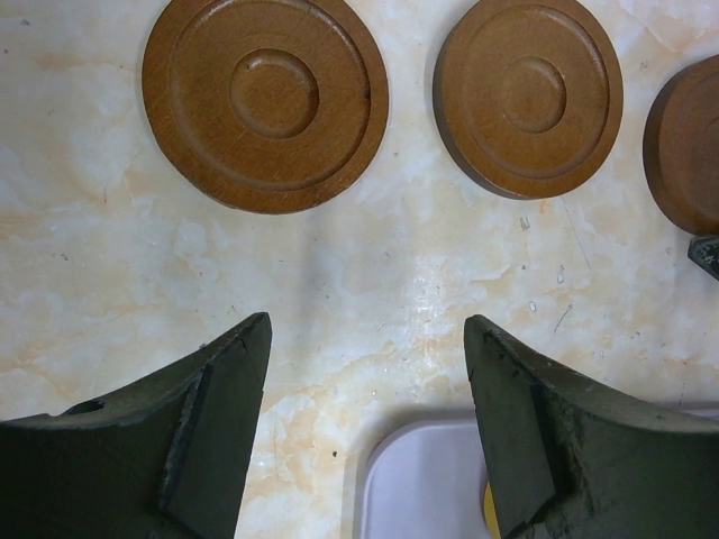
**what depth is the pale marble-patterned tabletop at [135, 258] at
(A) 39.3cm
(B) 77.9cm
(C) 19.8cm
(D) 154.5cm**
C

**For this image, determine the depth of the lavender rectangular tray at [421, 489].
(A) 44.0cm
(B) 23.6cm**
B

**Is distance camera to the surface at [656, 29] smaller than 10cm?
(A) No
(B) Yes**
A

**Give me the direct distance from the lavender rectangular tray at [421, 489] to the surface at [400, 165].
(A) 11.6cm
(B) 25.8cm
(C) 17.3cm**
C

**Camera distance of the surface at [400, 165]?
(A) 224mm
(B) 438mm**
A

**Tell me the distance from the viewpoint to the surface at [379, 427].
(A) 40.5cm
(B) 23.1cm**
B

